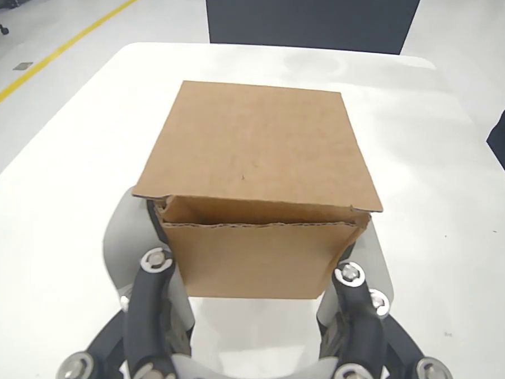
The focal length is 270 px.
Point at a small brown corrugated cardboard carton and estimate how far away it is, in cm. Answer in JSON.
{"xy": [258, 183], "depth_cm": 9.0}
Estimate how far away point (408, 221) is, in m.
0.26
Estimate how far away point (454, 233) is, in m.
0.25
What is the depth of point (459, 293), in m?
0.21
